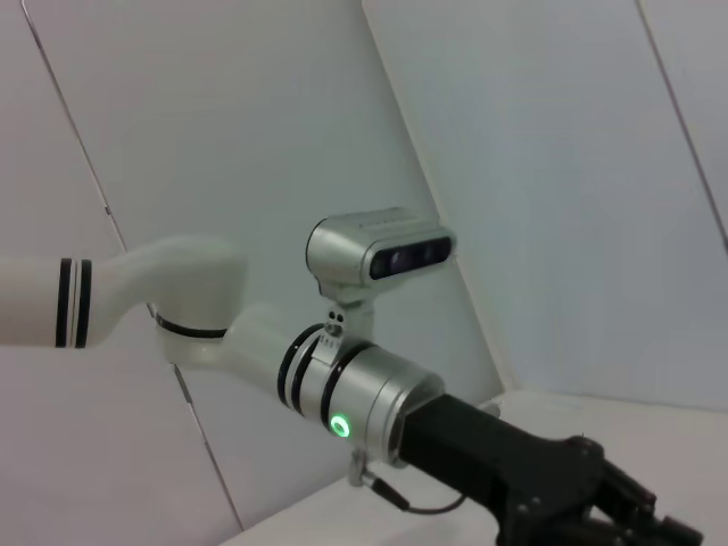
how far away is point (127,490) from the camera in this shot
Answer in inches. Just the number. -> 28.2
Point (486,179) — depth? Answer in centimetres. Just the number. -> 82.7
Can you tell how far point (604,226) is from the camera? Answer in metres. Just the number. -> 0.732
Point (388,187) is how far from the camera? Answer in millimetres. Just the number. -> 864
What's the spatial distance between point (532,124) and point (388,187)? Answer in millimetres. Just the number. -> 194
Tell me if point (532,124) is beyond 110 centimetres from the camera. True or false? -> false
